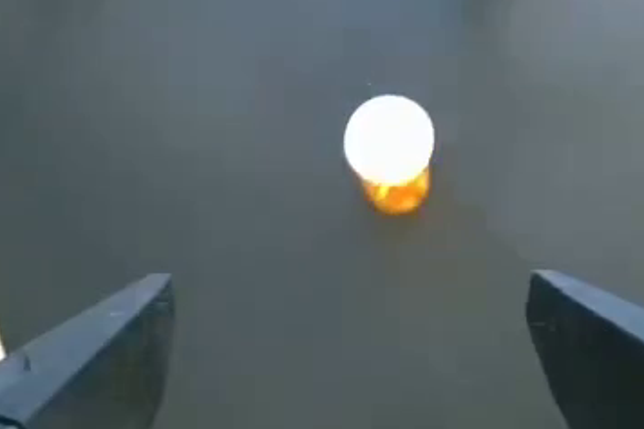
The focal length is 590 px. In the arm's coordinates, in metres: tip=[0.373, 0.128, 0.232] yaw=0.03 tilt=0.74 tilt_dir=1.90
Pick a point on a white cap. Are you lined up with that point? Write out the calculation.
White cap: at (391, 125)
Going straight down, the gripper lands at: (443, 379)
Gap right in the image: about -0.014 m
Gap up in the image: about 0.123 m
Image right, in the arm's axes = (cos(yaw), sin(yaw)) = (cos(0.03), sin(0.03)) = (1.000, 0.030)
Image up, in the arm's axes = (-sin(yaw), cos(yaw)) = (-0.030, 1.000)
Move = gap right * image right + gap up * image up = -0.014 * (1.000, 0.030) + 0.123 * (-0.030, 1.000) = (-0.018, 0.123) m
Target = tip + move = (0.373, 0.128) + (-0.018, 0.123) = (0.355, 0.251) m
Length of the move = sqrt((-0.018)^2 + 0.123^2) = 0.124 m
Lined up (within 0.02 m)? 0.124 >= 0.02, so no
